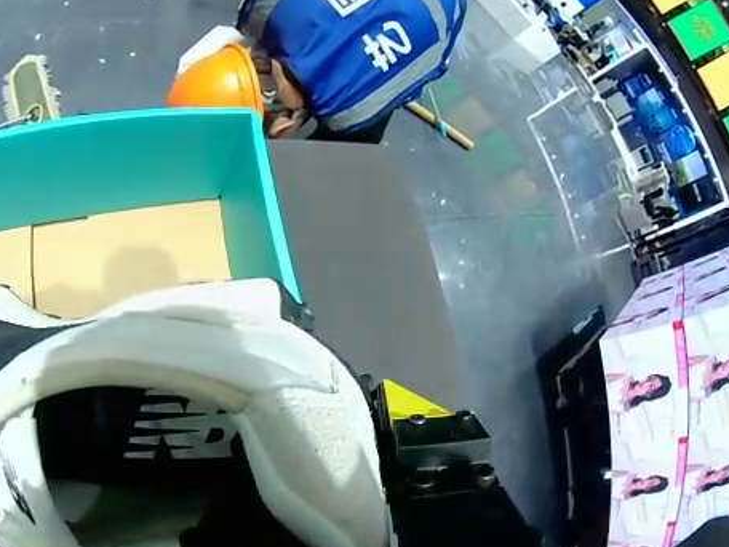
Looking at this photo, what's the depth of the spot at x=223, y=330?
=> 0.068 m.
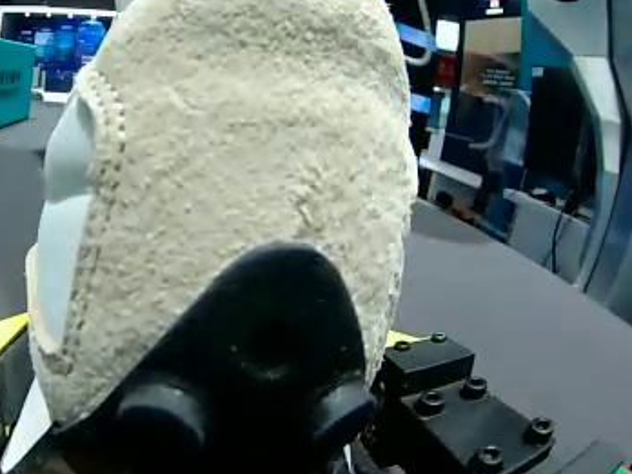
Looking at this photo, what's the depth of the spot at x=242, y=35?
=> 0.056 m.
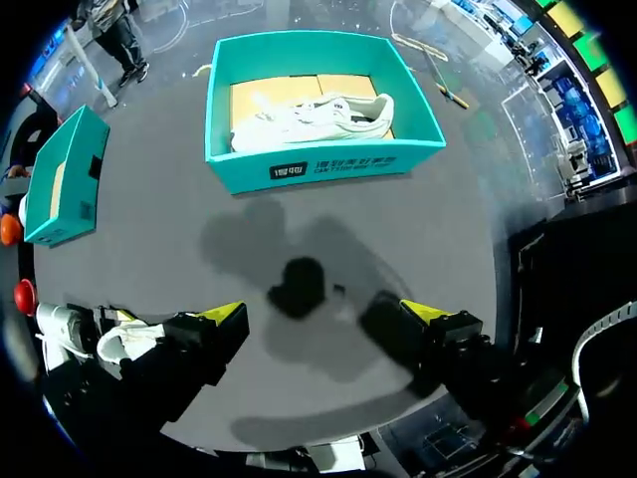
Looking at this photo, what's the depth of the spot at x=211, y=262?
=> 0.339 m.
